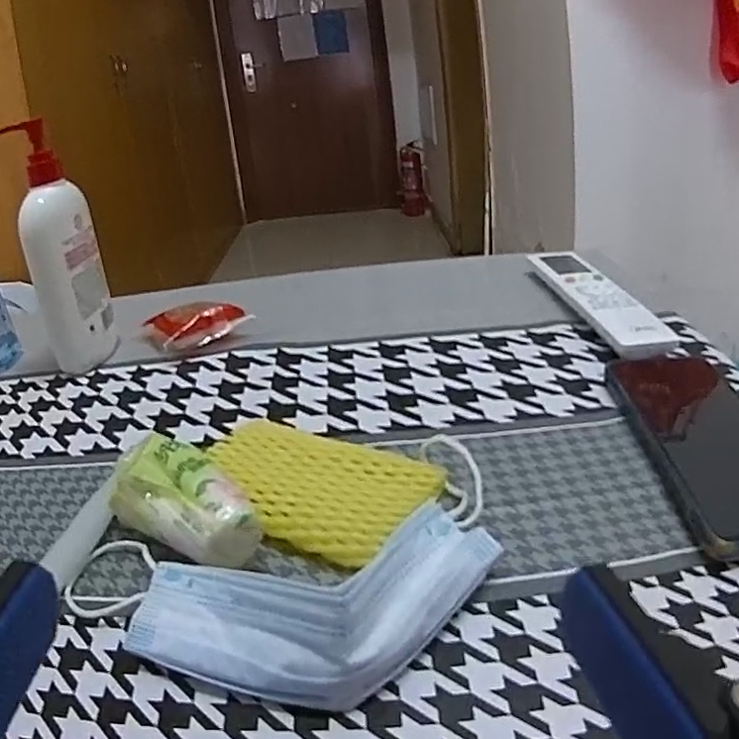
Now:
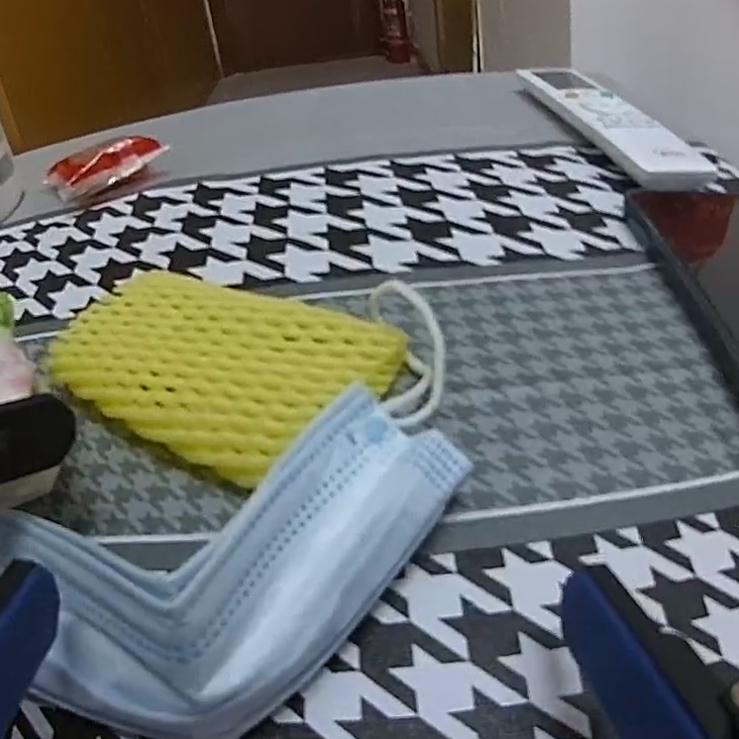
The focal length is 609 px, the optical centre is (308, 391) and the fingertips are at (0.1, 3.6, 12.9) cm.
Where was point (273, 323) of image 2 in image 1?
[356, 461]
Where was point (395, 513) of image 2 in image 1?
[457, 573]
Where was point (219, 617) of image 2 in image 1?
[361, 616]
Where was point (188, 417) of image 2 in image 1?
[306, 522]
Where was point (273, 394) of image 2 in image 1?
[363, 507]
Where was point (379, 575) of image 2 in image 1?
[446, 608]
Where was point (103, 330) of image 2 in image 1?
[231, 462]
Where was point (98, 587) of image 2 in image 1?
[281, 602]
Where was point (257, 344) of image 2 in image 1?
[346, 475]
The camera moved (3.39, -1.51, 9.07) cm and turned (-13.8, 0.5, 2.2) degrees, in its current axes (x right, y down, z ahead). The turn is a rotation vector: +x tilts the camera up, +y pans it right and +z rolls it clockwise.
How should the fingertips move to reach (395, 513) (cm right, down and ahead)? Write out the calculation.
In image 1: (457, 573)
Lens distortion: too large to triangulate
Depth by eye ≈ 13.0 cm
Right of the camera = (x - centre x) × depth / focal length = (395 - 308) × 13.0 / 609 = 1.9 cm
Down from the camera = (y - centre y) × depth / focal length = (513 - 391) × 13.0 / 609 = 2.6 cm
Offset = (right, down, depth) - fingertips = (1.9, 2.6, 13.0) - (0.1, 3.6, 12.9) = (1.8, -1.0, 0.1) cm
Between the fingers? yes
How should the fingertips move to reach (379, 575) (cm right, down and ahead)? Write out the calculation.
In image 1: (446, 608)
Lens distortion: too large to triangulate
Depth by eye ≈ 12.6 cm
Right of the camera = (x - centre x) × depth / focal length = (379 - 308) × 12.6 / 609 = 1.5 cm
Down from the camera = (y - centre y) × depth / focal length = (575 - 391) × 12.6 / 609 = 3.8 cm
Offset = (right, down, depth) - fingertips = (1.5, 3.8, 12.6) - (0.1, 3.6, 12.9) = (1.4, 0.2, -0.3) cm
Between the fingers? yes
